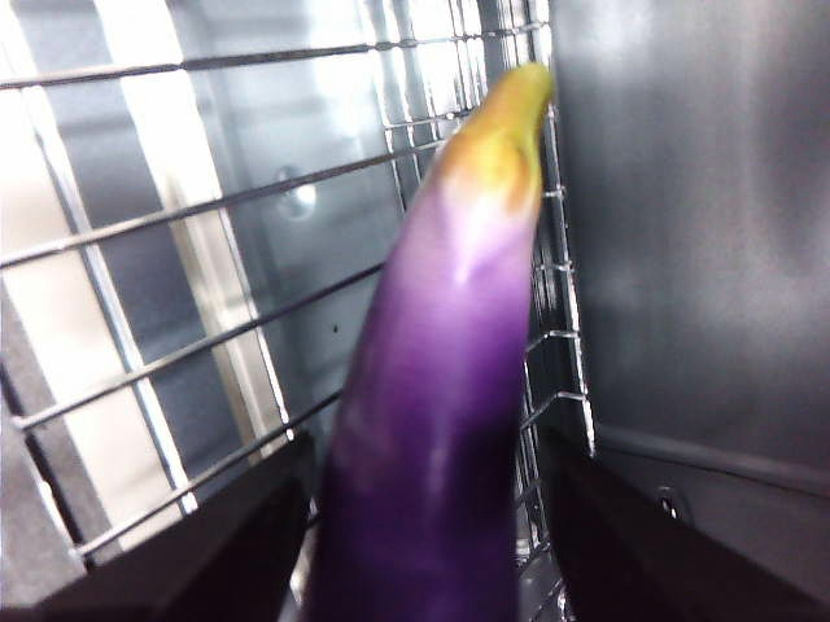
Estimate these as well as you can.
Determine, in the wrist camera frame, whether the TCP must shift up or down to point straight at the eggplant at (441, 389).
up
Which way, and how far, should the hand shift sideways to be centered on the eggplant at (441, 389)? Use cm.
right: 0.2 cm
